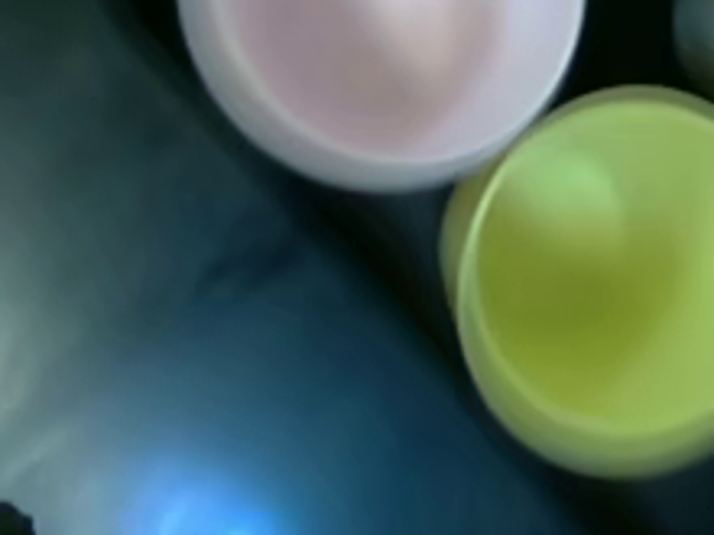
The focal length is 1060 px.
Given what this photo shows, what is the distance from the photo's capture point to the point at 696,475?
12.20 inches

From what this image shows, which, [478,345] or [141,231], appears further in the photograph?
[141,231]

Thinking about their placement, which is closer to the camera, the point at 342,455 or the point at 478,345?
the point at 478,345

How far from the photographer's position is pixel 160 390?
0.950ft

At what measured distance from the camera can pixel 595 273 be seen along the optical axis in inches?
10.11

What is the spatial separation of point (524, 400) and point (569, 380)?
0.030m

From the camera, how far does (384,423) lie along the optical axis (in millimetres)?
298

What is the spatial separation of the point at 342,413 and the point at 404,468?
0.024m

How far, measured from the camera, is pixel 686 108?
8.09 inches

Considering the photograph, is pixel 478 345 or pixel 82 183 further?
pixel 82 183

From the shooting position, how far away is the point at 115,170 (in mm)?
281

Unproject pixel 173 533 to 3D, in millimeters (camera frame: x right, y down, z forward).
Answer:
(-49, 73, 294)

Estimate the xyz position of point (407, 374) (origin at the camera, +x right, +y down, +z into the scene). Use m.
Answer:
(0.015, 0.030, 0.297)

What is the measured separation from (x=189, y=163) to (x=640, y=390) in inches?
5.14

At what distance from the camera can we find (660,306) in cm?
24.2

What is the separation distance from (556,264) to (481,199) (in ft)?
0.206

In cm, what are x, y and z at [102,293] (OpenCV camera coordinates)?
(-6.5, 0.7, 28.5)

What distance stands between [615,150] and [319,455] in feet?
0.411

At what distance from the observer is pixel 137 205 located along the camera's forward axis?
11.13 inches

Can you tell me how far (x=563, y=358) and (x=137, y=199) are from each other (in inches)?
4.64

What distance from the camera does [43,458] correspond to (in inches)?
11.35
